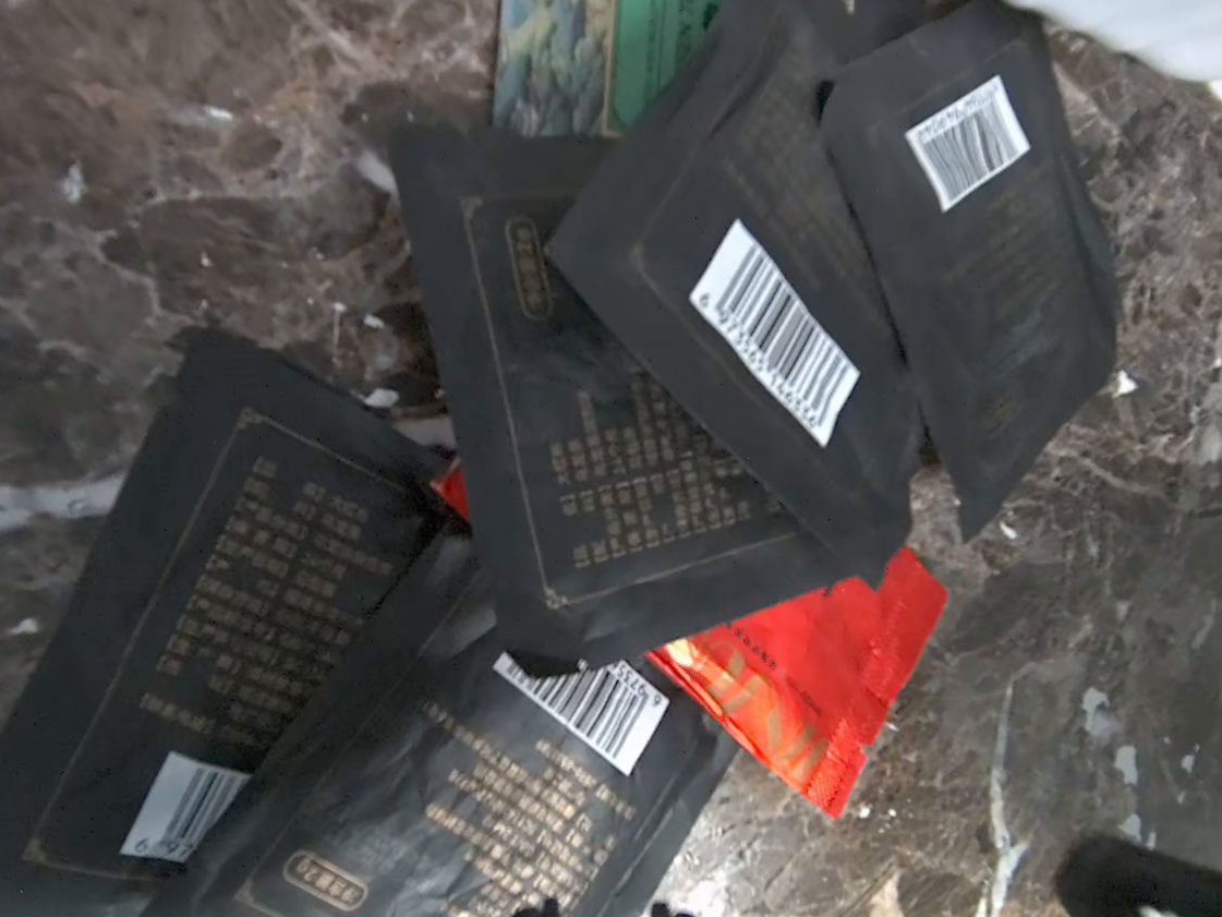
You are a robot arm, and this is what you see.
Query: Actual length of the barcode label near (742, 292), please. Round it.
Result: 3 cm.
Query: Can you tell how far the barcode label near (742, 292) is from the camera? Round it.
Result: 12 cm.
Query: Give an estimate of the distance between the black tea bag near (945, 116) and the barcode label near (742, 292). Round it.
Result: 7 cm.
